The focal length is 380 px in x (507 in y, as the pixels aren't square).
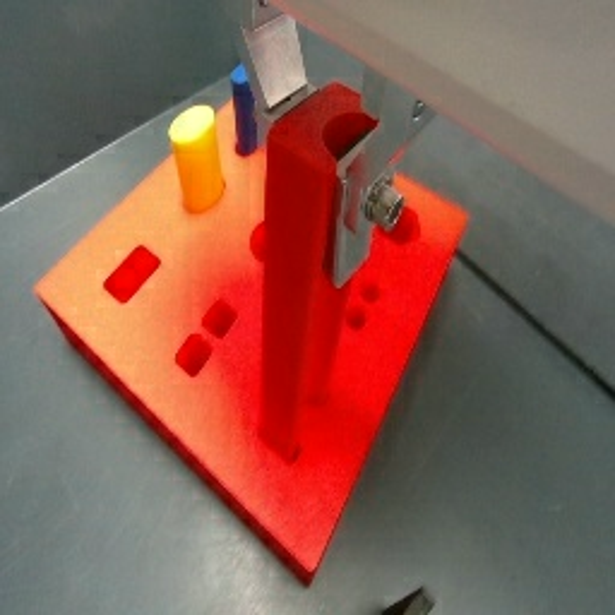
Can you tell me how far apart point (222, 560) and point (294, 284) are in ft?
0.521

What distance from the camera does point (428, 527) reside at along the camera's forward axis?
23.8 cm

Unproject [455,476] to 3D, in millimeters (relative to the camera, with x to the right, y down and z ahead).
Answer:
(105, 86, 252)

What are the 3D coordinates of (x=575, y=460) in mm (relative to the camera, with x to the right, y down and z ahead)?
(192, 80, 260)

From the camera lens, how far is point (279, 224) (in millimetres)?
124

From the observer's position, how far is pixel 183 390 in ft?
0.726

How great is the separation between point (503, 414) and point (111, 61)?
16.95 inches

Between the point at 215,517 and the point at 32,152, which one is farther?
the point at 32,152

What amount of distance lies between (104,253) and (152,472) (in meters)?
0.120

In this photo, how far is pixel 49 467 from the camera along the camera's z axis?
9.75 inches

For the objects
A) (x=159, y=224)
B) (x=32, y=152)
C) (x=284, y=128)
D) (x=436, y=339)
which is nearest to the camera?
(x=284, y=128)

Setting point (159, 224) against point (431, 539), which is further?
point (159, 224)

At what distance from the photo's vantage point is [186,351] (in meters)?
0.241

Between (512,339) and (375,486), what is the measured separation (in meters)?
0.151

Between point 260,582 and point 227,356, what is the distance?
10.3cm

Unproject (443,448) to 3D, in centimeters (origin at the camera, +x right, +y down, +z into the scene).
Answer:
(10.0, 7.4, 26.2)

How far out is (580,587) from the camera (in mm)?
225

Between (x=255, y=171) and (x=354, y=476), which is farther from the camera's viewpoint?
(x=255, y=171)

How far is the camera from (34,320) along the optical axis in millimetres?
298

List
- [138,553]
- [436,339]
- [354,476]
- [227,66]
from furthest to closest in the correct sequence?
[227,66]
[436,339]
[138,553]
[354,476]

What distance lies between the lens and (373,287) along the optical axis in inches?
10.39

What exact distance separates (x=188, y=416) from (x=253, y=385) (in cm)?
3.9

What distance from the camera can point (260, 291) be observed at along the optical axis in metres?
0.251
